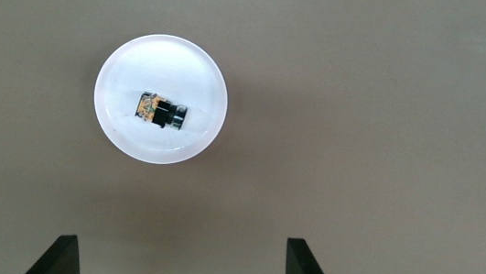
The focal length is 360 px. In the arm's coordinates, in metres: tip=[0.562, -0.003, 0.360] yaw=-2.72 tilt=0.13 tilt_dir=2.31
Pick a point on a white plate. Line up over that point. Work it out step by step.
White plate: at (168, 66)
Where the gripper would land: (188, 101)
Gap right in the picture ~ -0.027 m
Gap up in the picture ~ 0.050 m
Picture right, in the arm's axes = (cos(yaw), sin(yaw)) = (cos(-2.72), sin(-2.72)) = (-0.912, -0.409)
Picture up, in the arm's axes = (-sin(yaw), cos(yaw)) = (0.409, -0.912)
Move = gap right * picture right + gap up * picture up = -0.027 * (-0.912, -0.409) + 0.050 * (0.409, -0.912) = (0.045, -0.035) m
Goal = tip + move = (0.562, -0.003) + (0.045, -0.035) = (0.607, -0.038) m
Distance to move = sqrt(0.045**2 + (-0.035)**2) = 0.057 m
Lined up before the move (within 0.02 m)? 0.057 >= 0.02, so no
